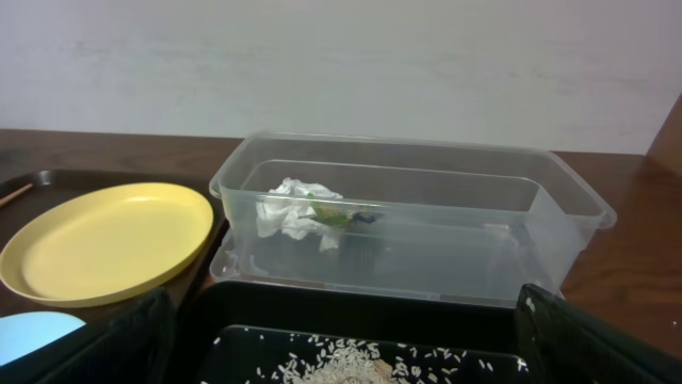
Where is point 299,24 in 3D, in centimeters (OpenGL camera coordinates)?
(-5.7, 24.9, -51.5)

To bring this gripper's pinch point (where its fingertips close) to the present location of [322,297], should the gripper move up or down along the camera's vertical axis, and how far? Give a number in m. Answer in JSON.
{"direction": "down", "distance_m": 0.047}

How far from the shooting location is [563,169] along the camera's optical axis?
31.6cm

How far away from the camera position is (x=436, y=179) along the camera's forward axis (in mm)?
381

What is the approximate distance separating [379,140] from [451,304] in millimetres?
186

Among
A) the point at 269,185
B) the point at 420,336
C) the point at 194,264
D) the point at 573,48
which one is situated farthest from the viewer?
the point at 573,48

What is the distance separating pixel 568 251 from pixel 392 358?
16.3 cm

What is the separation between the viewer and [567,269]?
11.21 inches

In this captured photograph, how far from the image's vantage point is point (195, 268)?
32.3 cm

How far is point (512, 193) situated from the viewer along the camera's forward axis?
1.219ft

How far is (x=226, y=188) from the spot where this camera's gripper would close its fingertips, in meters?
0.195

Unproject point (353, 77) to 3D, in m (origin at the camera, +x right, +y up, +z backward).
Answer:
(0.025, 0.181, -0.553)

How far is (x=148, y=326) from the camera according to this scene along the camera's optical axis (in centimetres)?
8.5

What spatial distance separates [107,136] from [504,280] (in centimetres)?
65.3

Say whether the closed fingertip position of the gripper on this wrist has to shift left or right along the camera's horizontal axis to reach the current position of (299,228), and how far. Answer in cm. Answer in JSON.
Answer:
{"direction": "left", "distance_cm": 3.1}

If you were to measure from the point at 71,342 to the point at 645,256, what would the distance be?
49.5cm

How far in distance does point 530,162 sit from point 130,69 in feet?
1.948

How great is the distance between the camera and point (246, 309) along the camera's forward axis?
272 millimetres

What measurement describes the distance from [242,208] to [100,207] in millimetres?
235

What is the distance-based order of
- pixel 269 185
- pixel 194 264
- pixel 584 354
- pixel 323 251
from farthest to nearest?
pixel 269 185 → pixel 194 264 → pixel 323 251 → pixel 584 354

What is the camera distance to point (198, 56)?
54.2 cm

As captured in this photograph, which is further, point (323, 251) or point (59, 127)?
point (59, 127)

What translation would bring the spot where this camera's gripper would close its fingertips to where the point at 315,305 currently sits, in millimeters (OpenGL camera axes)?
(-17, -54, -173)

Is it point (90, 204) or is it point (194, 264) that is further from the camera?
point (90, 204)

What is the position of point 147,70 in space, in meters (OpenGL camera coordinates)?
(-0.308, 0.193, -0.555)

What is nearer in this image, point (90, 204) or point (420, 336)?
point (420, 336)

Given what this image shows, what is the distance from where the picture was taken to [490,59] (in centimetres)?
53.6
